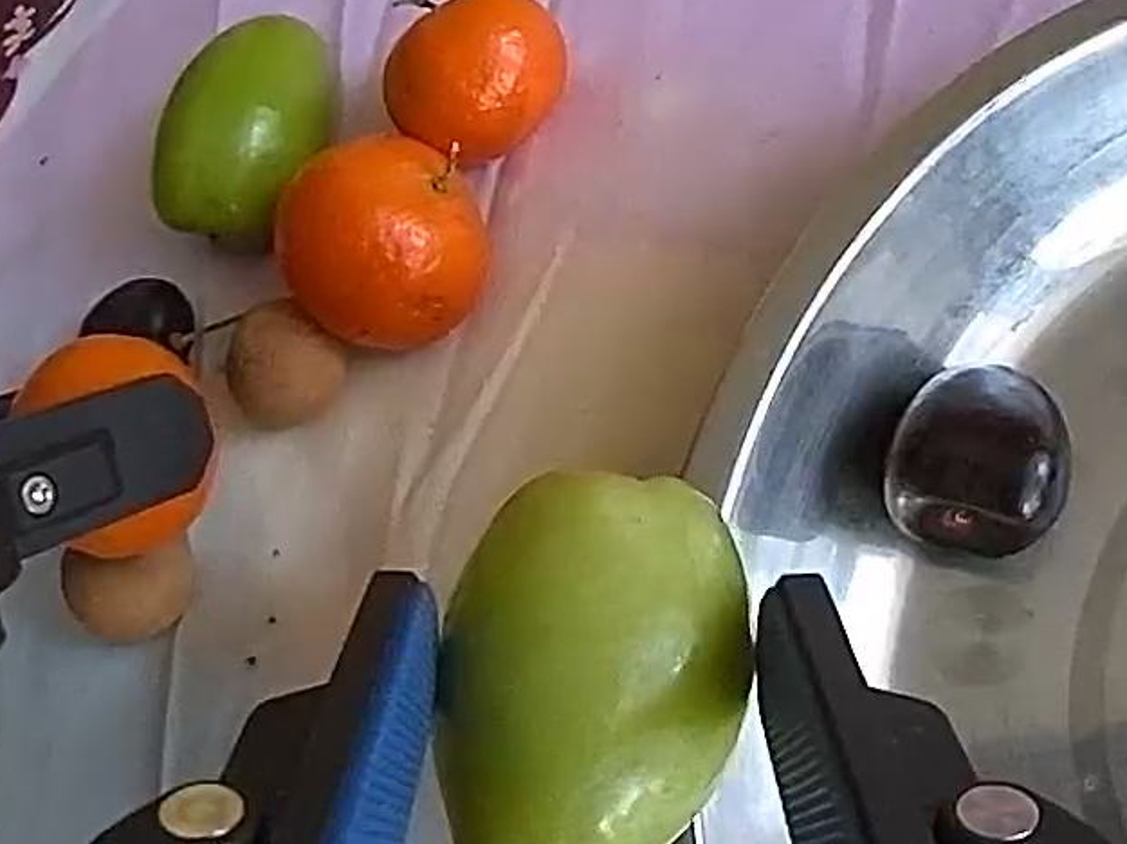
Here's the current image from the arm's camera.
Prompt: Can you estimate how wide the tangerine near (379, 224) actually is (centimetres)? Leave out the unit.
Response: 3.8

Prompt: Farther one, the tangerine near (379, 224) or the green fruit near (599, 657)?
Response: tangerine

